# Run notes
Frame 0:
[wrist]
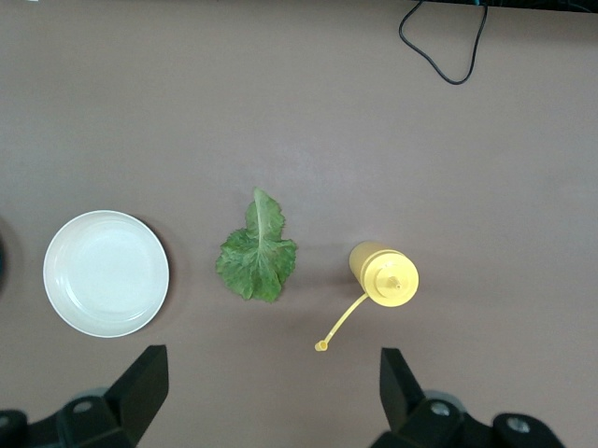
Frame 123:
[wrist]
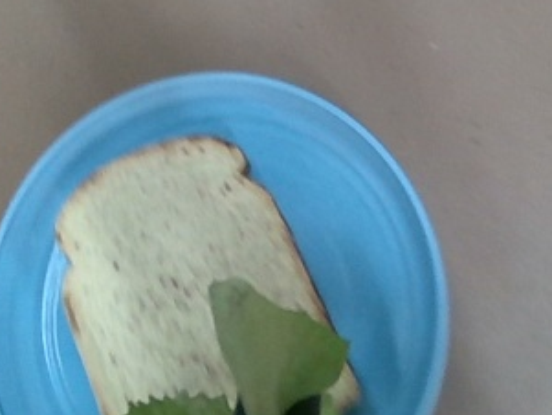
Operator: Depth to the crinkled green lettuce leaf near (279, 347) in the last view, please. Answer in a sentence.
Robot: The crinkled green lettuce leaf near (279, 347) in the last view lies at roughly 15.9 cm from the camera.
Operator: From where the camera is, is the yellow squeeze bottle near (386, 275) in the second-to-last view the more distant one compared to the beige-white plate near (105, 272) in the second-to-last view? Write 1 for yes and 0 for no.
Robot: 0
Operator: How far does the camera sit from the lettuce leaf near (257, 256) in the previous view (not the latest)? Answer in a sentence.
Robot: By my estimate, the lettuce leaf near (257, 256) in the previous view (not the latest) is 55.6 cm from the camera.
